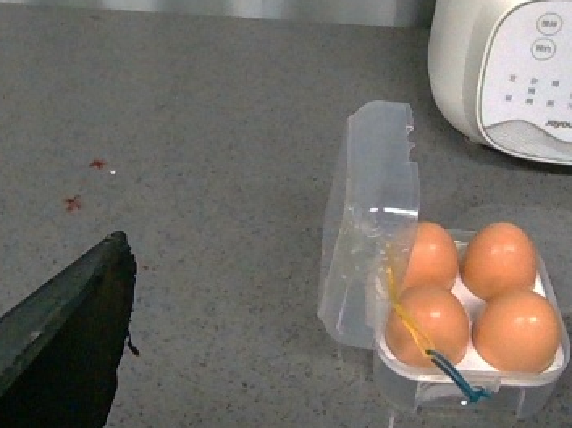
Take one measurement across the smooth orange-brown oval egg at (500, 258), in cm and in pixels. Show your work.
True span ~ 4.2 cm
Edges: (461, 269), (535, 250)
Apparent span = sqrt((535 - 461)**2 + (269 - 250)**2) = 76 px
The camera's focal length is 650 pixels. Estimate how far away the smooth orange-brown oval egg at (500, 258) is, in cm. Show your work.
Depth = focal length * true span / apparent span = 650 * 4.2 / 76 = 35.9 cm
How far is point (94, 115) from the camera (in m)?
0.552
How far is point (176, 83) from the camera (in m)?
0.610
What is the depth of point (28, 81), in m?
0.597
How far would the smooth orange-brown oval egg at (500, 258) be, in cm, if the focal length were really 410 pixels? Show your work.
Depth = focal length * true span / apparent span = 410 * 4.2 / 76 = 22.7 cm
